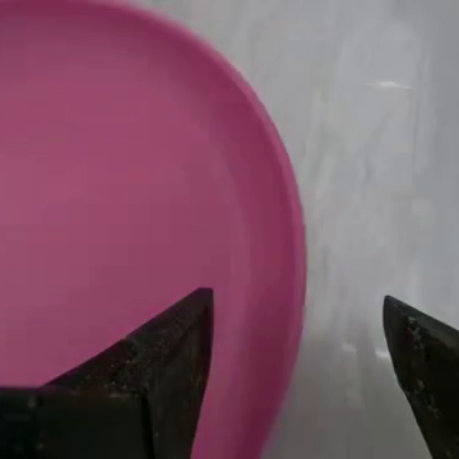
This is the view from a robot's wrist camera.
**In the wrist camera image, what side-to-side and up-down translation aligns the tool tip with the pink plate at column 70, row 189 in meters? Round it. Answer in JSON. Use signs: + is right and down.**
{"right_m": -0.07, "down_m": -0.02}

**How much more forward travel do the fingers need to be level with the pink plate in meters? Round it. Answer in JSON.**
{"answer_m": 0.04}

